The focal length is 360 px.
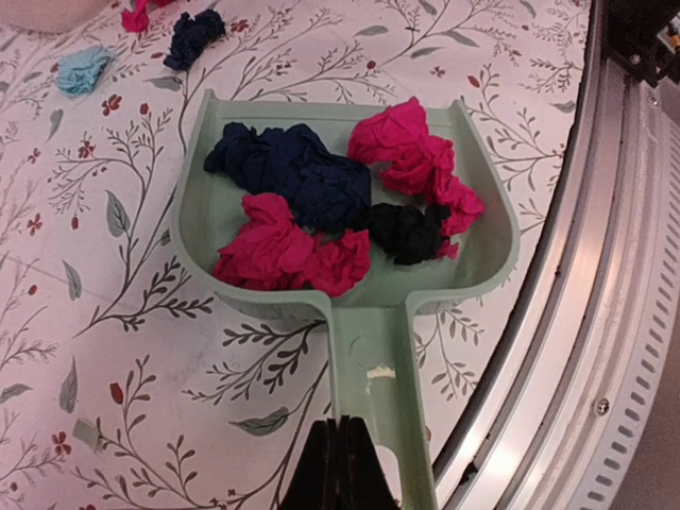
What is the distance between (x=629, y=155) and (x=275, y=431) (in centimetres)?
30.3

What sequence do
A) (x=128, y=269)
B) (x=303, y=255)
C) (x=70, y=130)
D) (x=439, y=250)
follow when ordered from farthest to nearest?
(x=70, y=130)
(x=128, y=269)
(x=439, y=250)
(x=303, y=255)

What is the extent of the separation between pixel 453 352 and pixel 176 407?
5.44 inches

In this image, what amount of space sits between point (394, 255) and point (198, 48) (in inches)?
7.36

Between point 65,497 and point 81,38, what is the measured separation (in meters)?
0.33

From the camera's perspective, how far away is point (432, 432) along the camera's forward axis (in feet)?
0.51

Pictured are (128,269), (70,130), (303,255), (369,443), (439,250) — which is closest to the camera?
(369,443)

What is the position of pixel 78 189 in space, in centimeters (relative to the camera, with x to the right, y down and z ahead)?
(-15.7, -3.7, 18.0)

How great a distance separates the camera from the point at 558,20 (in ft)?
0.81

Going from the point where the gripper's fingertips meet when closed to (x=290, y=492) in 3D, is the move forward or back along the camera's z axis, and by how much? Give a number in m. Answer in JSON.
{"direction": "back", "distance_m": 0.033}

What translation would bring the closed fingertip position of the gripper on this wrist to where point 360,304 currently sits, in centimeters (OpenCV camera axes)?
(0.9, -3.0, 5.0)

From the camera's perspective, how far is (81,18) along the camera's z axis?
0.21m

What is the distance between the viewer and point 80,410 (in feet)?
0.48

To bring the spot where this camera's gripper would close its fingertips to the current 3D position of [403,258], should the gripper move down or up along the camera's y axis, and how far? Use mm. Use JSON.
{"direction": "up", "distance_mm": 48}

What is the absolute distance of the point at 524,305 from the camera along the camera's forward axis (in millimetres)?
176

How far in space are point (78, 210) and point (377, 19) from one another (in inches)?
9.36

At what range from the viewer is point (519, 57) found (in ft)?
0.74

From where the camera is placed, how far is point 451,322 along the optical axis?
171mm

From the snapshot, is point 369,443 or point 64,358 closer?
point 369,443

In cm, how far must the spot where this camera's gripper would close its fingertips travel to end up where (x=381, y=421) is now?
1.6

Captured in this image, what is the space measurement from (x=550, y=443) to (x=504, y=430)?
0.109 ft

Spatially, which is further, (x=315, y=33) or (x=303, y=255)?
(x=315, y=33)

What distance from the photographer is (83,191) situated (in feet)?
0.59

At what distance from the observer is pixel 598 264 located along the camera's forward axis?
18.5 cm

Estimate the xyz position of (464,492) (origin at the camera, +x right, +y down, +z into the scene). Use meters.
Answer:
(0.065, 0.123, 0.148)

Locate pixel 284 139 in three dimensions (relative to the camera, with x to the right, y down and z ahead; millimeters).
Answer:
(-24, -51, 160)

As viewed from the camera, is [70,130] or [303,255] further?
[70,130]
